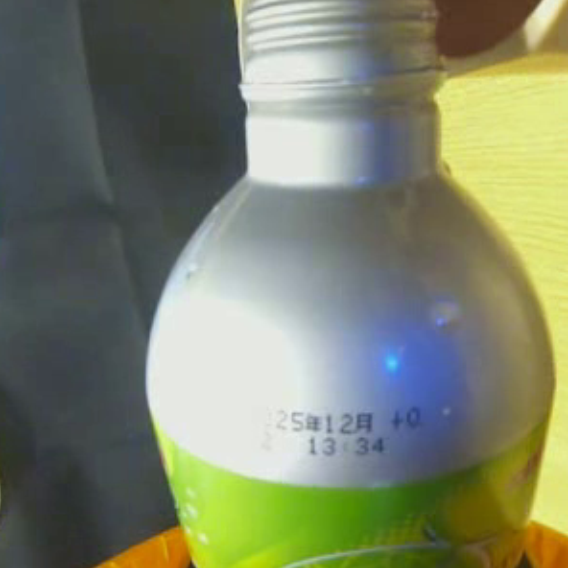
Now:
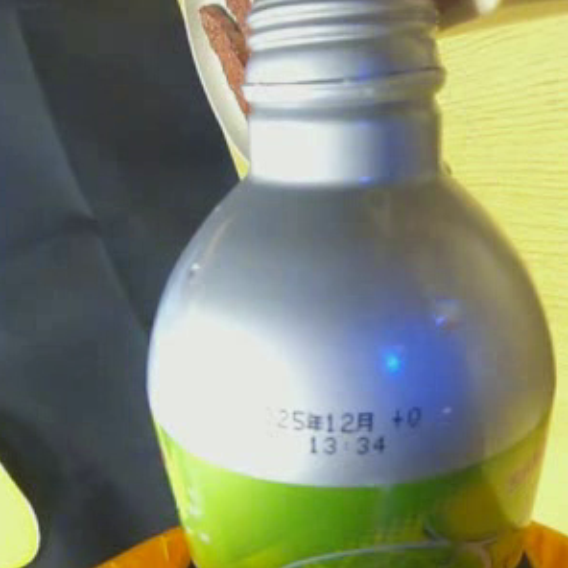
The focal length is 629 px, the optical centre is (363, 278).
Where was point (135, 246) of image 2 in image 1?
[149, 239]
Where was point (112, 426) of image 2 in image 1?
[99, 410]
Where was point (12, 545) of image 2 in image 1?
out of view
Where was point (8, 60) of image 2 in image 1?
[62, 37]
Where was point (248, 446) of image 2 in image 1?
moved
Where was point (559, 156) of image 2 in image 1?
out of view
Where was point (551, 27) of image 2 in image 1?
out of view
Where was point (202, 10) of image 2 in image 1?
hidden
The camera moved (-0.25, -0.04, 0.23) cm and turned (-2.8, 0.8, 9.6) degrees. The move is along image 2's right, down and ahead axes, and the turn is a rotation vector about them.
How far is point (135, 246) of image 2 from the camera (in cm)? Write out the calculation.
Same point in image 1: (149, 239)
Lens distortion: too large to triangulate
Estimated depth ≈ 70.3 cm
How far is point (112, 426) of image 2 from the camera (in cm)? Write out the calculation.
Same point in image 1: (99, 410)
Lens distortion: too large to triangulate
Estimated depth ≈ 71.9 cm
